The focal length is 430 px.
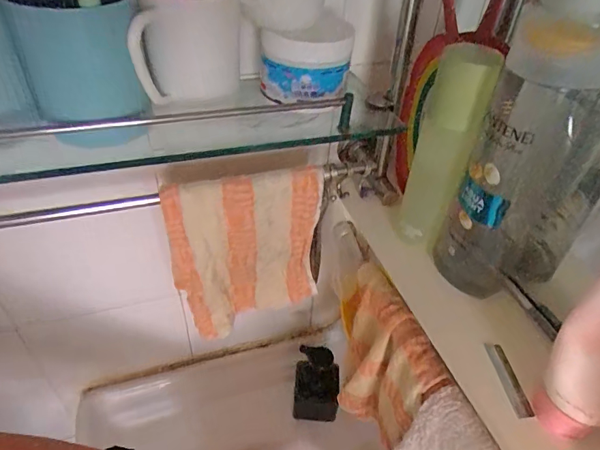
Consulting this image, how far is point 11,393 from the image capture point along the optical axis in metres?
0.588

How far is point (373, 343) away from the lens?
0.461m

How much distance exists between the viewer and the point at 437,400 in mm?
376

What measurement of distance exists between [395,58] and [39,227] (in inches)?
15.53

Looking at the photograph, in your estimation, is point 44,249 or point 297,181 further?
point 44,249

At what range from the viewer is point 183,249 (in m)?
0.434

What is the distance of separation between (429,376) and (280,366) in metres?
0.348

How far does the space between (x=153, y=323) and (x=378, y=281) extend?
0.328 m

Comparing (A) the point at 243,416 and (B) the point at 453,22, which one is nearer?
(B) the point at 453,22

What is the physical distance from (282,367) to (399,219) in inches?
15.00

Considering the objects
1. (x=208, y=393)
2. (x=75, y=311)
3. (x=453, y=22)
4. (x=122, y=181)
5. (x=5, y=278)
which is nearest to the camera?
(x=453, y=22)

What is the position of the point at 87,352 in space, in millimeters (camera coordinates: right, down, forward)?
(-292, 175, 597)

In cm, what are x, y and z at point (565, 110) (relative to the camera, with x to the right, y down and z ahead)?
(16.8, -7.2, 27.4)

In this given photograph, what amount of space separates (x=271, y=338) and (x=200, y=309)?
25.5cm

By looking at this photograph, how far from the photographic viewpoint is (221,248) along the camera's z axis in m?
0.443

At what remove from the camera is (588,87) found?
261mm

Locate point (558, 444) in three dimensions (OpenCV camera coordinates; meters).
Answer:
(0.171, 0.146, 0.287)

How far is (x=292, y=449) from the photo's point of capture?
0.679m

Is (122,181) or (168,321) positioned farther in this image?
(168,321)

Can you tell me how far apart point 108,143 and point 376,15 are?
0.954 feet

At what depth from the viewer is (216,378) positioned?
682mm

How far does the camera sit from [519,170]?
1.008 feet

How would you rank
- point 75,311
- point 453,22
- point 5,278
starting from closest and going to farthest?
point 453,22, point 5,278, point 75,311
